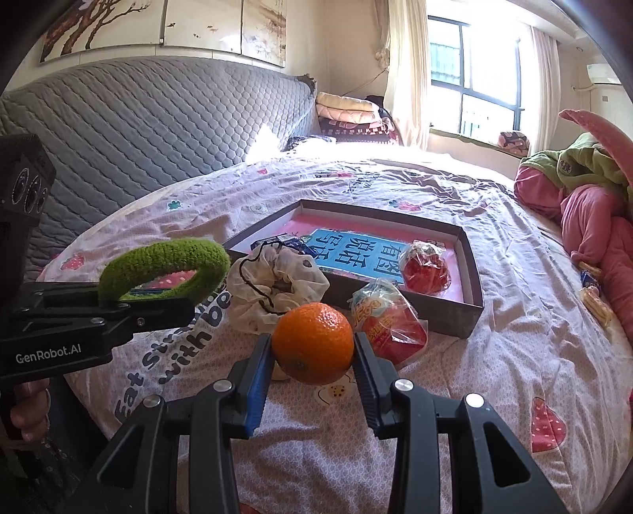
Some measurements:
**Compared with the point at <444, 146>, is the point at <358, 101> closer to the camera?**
Yes

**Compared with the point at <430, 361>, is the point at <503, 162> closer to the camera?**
No

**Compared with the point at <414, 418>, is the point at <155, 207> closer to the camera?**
No

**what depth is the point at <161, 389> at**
Approximately 15.8 centimeters

